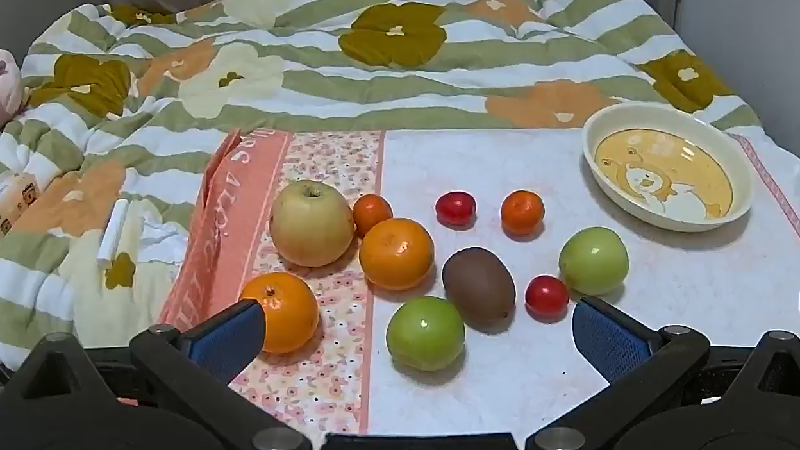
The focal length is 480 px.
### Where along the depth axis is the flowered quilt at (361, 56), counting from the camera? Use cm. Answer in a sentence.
From the lens, the flowered quilt at (361, 56) is about 106.5 cm away.

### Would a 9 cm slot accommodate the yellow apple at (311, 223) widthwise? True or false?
true

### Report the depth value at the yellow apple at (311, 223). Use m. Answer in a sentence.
The yellow apple at (311, 223) sits 0.370 m from the camera.

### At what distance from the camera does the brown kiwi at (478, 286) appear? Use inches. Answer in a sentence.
The estimated depth of the brown kiwi at (478, 286) from the camera is 13.6 in.

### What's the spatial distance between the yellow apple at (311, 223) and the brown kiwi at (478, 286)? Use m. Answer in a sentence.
The brown kiwi at (478, 286) lies at a distance from the yellow apple at (311, 223) of about 0.137 m.

